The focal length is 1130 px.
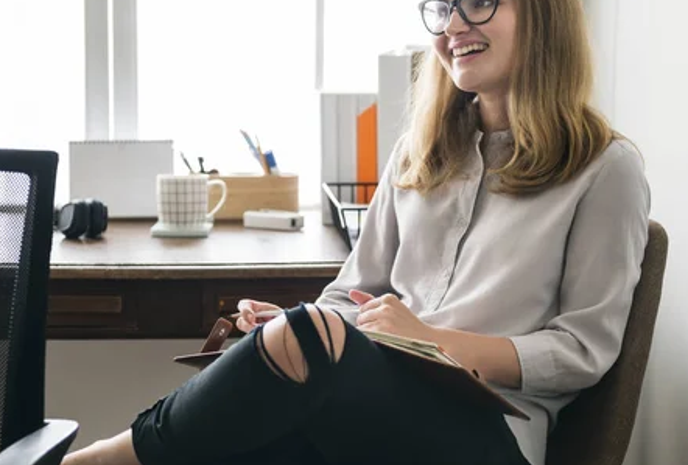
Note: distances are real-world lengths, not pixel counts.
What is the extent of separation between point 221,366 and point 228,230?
0.87 metres

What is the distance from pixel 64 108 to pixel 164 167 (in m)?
0.30

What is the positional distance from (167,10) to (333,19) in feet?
1.19

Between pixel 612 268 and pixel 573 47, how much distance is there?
0.34m

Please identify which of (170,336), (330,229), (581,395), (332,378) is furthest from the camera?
(330,229)

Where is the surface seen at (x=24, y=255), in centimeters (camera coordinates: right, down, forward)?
(-35, 3, 123)

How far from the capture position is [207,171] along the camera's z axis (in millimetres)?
2332

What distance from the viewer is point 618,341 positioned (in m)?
1.44

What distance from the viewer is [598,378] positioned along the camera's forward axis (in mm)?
1437

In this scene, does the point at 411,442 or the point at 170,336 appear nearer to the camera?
the point at 411,442

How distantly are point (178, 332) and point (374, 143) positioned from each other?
0.65 m

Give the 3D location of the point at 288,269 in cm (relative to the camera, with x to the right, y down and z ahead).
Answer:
(-9, 6, 180)

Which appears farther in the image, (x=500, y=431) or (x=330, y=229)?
(x=330, y=229)

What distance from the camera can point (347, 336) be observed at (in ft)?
4.33

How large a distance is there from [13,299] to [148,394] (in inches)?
47.0

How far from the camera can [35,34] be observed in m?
2.41

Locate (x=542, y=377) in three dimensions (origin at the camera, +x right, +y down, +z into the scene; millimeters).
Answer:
(249, 182, 1436)

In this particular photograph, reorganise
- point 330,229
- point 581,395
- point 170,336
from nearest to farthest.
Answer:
point 581,395 < point 170,336 < point 330,229

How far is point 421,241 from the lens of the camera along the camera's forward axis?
1.66 m

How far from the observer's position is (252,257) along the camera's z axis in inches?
73.3

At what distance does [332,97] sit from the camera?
227 cm

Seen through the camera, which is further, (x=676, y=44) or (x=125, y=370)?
(x=125, y=370)

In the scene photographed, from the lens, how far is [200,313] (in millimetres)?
1825
